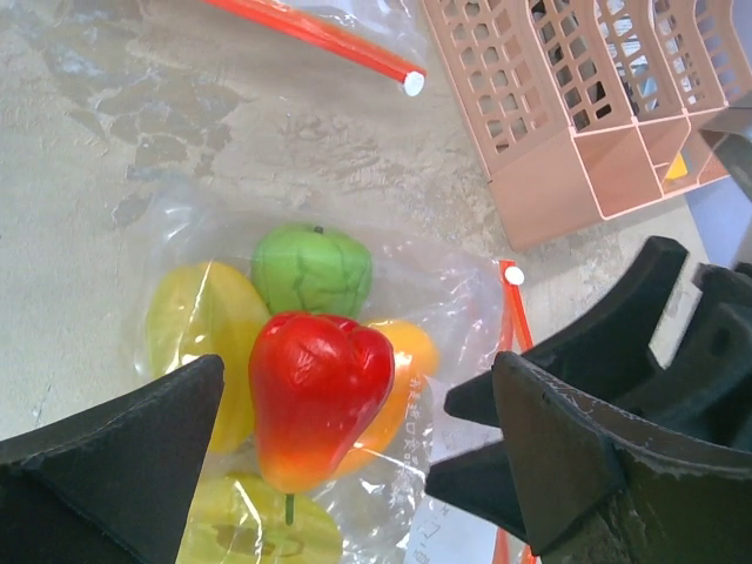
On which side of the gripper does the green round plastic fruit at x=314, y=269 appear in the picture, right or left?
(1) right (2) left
(2) left
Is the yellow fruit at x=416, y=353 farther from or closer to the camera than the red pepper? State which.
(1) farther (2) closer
(1) farther
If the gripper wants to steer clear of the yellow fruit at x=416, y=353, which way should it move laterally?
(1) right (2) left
(2) left
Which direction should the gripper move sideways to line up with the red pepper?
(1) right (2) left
(2) left
